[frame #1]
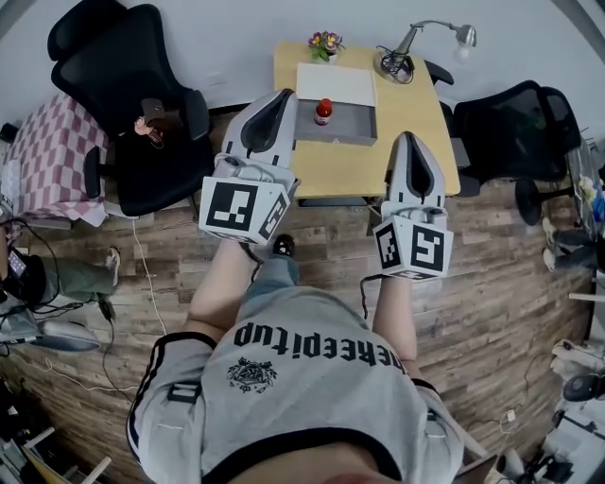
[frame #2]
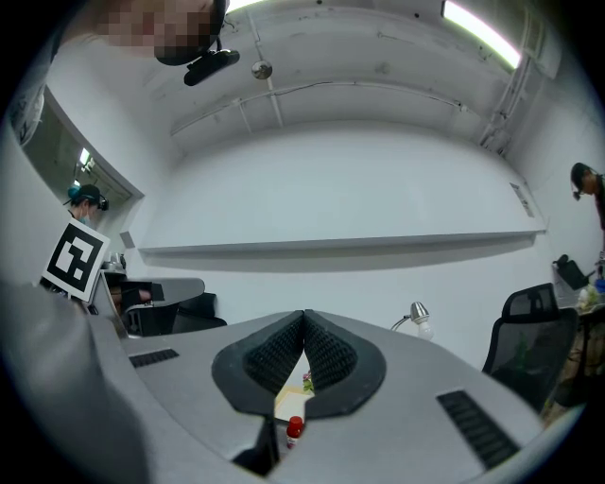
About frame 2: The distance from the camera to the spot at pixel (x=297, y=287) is 87.7 centimeters.
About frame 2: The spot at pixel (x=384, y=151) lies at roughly 112.2 centimeters from the camera.
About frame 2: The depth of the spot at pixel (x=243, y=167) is 126.7 centimeters.
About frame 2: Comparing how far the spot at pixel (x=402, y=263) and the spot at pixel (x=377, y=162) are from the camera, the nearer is the spot at pixel (x=402, y=263).
